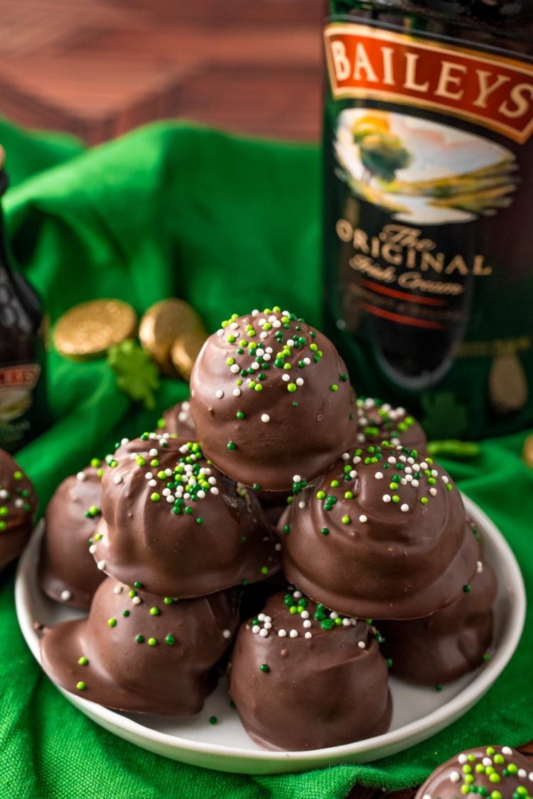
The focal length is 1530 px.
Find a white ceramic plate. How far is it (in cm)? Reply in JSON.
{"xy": [231, 733], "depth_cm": 43.2}
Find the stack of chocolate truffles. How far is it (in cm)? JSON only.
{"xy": [236, 537], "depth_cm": 42.7}
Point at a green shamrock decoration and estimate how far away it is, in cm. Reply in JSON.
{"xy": [134, 371], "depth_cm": 56.6}
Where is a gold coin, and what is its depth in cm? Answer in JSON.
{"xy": [94, 327], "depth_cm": 59.2}
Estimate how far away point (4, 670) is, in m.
0.454
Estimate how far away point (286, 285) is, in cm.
62.9
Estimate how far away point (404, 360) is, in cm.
54.6
